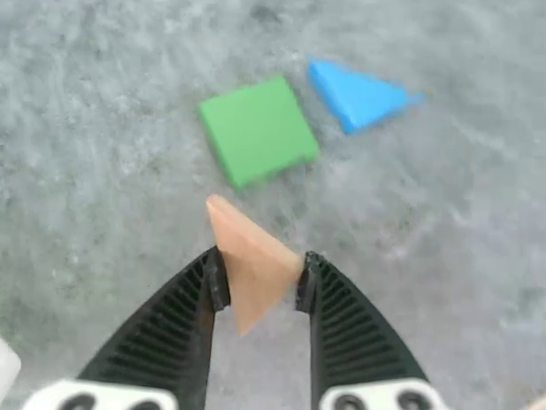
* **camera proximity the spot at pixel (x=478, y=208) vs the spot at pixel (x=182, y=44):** spot at pixel (x=182, y=44)
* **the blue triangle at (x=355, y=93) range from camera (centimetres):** 21.6
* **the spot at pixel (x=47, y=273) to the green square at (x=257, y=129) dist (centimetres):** 14.4
